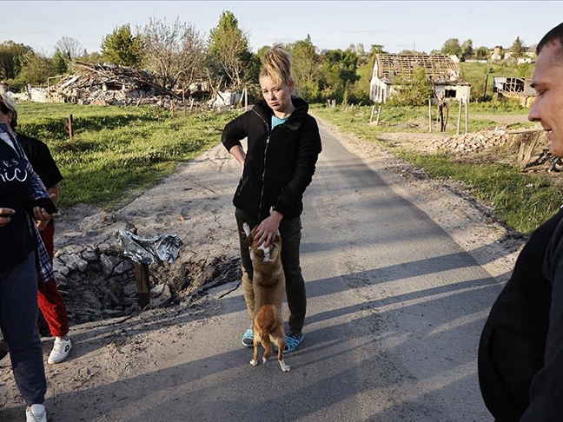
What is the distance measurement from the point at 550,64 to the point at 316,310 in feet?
11.8

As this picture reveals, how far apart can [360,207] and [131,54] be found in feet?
192

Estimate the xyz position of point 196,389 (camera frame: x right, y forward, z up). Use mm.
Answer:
(-643, 3340, -1353)

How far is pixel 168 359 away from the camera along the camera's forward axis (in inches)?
146

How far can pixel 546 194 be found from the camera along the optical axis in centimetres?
904

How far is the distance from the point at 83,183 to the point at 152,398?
284 inches

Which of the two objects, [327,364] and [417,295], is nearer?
[327,364]

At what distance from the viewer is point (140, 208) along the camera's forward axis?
26.2ft

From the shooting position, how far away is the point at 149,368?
3577 millimetres

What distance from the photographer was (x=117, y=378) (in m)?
3.46

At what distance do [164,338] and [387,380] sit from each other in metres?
1.97

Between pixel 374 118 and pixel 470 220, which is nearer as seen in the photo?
pixel 470 220

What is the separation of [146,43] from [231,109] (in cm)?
981

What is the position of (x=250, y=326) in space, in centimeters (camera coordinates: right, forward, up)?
(-30, 423, -110)

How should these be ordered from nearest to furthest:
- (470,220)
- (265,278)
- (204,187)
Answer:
(265,278) < (470,220) < (204,187)

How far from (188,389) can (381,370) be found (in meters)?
1.53

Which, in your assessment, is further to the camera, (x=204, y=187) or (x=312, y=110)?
(x=312, y=110)

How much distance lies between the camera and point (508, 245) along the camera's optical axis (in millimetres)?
6322

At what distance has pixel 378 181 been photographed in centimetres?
1070

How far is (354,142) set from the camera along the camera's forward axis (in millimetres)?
18415

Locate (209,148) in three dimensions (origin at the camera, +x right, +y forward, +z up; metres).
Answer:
(-2.60, 15.97, 2.28)

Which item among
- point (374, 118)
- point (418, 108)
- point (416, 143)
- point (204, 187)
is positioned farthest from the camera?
point (418, 108)

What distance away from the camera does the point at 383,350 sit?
152 inches
